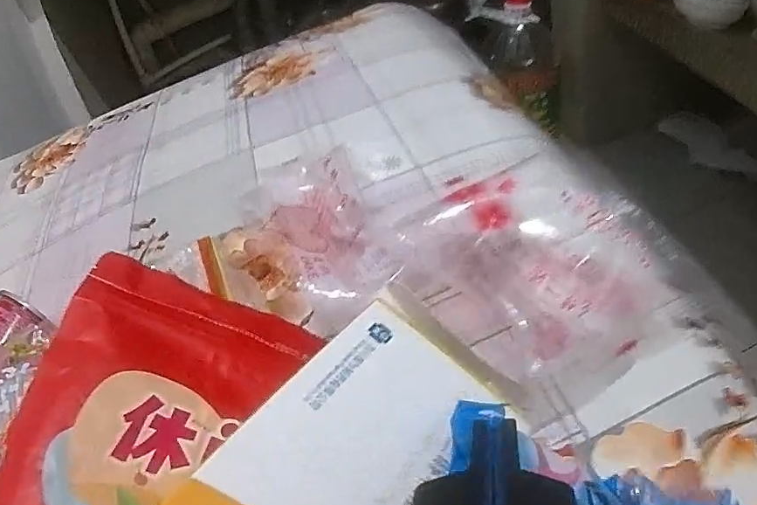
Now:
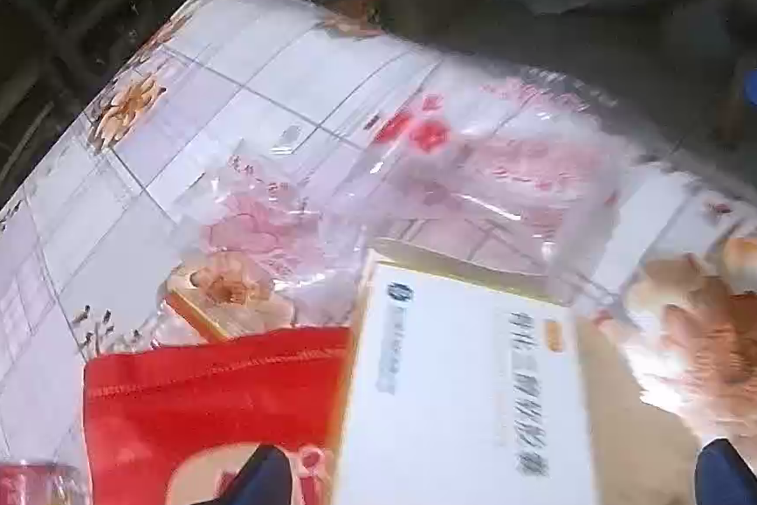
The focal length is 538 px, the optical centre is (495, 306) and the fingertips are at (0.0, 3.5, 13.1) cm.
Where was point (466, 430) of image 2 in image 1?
[358, 476]
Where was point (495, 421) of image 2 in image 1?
[390, 483]
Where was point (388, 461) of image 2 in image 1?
[271, 460]
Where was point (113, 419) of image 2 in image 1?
[94, 304]
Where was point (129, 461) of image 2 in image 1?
[87, 344]
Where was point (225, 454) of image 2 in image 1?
[163, 383]
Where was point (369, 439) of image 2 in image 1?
[270, 433]
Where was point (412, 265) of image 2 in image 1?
[409, 318]
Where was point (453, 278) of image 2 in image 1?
[438, 347]
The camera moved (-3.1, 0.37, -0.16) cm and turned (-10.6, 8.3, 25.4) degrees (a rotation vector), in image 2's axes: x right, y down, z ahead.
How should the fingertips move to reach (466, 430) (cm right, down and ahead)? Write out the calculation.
Same point in image 1: (358, 476)
Lens distortion: small
With the camera's turn undone = (358, 476) rotated by (10.6, -8.3, -25.4) degrees = (348, 437)
Parallax in x = 348 − 466 = -118 px
Pixels from centre = 348 − 495 = -147 px
Depth = (focal length × move right − pixels from centre × move ahead) / parallax = (538 × (-3.1) − (-147) × (-0.16)) / (-118) = (-1667.8 − 23.52) / (-118) = -1691.32 / (-118) = 14.3 cm
Right of the camera = (x − centre x) × depth / focal length = (466 − 495) × 14.3 / 538 = -0.8 cm
Down from the camera = (y − centre y) × depth / focal length = (430 − 306) × 14.3 / 538 = 3.3 cm
From the fingertips = (right, down, depth) − fingertips = (-0.8, 3.3, 14.3) − (0.0, 3.5, 13.1) = (-0.8, -0.2, 1.2) cm
Would closing now pinch that exact spot? maybe
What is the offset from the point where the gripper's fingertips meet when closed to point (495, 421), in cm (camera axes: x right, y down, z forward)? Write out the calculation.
Same point in image 1: (390, 483)
Lens distortion: small
With the camera's turn undone = (390, 483) rotated by (10.6, -8.3, -25.4) degrees = (380, 428)
Parallax in x = 380 − 495 = -115 px
Pixels from centre = 380 − 495 = -115 px
Depth = (focal length × move right − pixels from centre × move ahead) / parallax = (538 × (-3.1) − (-115) × (-0.16)) / (-115) = (-1667.8 − 18.4) / (-115) = -1686.2 / (-115) = 14.7 cm
Right of the camera = (x − centre x) × depth / focal length = (495 − 495) × 14.7 / 538 = 0.0 cm
Down from the camera = (y − centre y) × depth / focal length = (421 − 306) × 14.7 / 538 = 3.1 cm
From the fingertips = (right, down, depth) − fingertips = (0.0, 3.1, 14.7) − (0.0, 3.5, 13.1) = (0.0, -0.4, 1.6) cm
Would closing now pinch that exact spot? no
